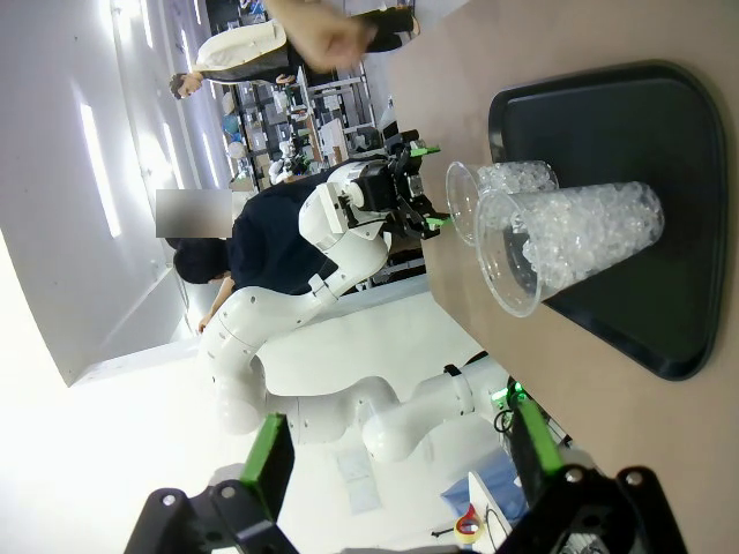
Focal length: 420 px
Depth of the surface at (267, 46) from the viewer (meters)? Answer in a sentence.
The surface at (267, 46) is at a depth of 2.26 m.
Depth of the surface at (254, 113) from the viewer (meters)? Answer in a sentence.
The surface at (254, 113) is at a depth of 5.19 m.
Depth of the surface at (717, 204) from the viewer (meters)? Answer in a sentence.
The surface at (717, 204) is at a depth of 0.22 m.
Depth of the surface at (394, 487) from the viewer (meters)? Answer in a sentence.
The surface at (394, 487) is at a depth of 2.34 m.
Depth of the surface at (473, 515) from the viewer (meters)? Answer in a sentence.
The surface at (473, 515) is at a depth of 1.20 m.
